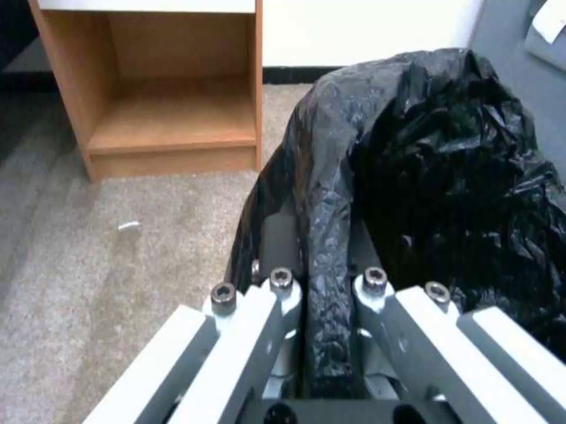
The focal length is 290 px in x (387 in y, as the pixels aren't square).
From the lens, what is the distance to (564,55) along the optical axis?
0.735m

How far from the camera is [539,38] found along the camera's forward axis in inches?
31.18

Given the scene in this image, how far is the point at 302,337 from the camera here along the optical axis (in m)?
0.094

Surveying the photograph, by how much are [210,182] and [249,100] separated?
0.225 m

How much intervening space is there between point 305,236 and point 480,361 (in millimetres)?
56

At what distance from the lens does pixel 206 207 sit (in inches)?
24.93

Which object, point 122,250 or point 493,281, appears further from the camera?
point 122,250

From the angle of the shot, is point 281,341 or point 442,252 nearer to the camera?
point 281,341

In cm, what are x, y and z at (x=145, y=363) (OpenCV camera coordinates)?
(-3.3, 2.7, 6.8)

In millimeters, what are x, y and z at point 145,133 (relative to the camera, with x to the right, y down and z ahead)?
(-318, -136, 667)

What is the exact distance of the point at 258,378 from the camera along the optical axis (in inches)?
2.93

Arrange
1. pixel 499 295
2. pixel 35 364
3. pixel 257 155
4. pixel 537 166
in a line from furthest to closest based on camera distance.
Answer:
pixel 257 155 → pixel 35 364 → pixel 499 295 → pixel 537 166

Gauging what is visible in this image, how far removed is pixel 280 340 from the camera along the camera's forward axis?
0.288 ft

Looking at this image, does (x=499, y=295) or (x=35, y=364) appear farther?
(x=35, y=364)

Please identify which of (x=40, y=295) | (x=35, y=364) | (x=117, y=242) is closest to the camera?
(x=35, y=364)

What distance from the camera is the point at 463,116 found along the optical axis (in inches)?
7.26

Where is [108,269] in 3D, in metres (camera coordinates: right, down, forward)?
(-0.315, 0.080, 0.520)

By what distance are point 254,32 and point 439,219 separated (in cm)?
48.1

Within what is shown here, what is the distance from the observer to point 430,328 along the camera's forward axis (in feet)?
0.230

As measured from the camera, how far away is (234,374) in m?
0.065

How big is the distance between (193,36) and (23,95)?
0.546m

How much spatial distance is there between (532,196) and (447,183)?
63mm

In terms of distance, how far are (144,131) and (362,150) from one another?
663 mm
